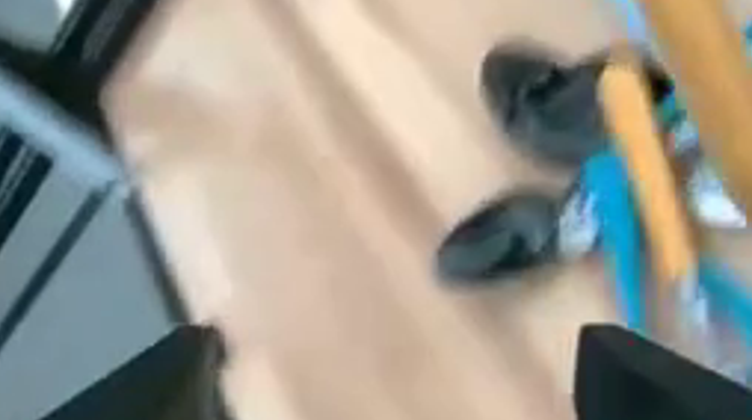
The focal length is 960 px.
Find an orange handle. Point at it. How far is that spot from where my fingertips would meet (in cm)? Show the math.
Where the fingertips would meet: pixel (393, 364), depth ≈ 10.9 cm
Orange handle: pixel (623, 84), depth ≈ 39.4 cm
Forward = object depth − fingertip depth = 39.4 − 10.9 = 28.5 cm
Right of the fingertips ≈ 12.2 cm
Down from the fingertips ≈ -6.6 cm
Total distance = √(forward² + right² + down²) = √(28.5² + 12.2² + (-6.6)²) = 31.7 cm
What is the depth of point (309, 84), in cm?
57.5
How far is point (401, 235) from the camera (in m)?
0.50
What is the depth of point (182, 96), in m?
0.67
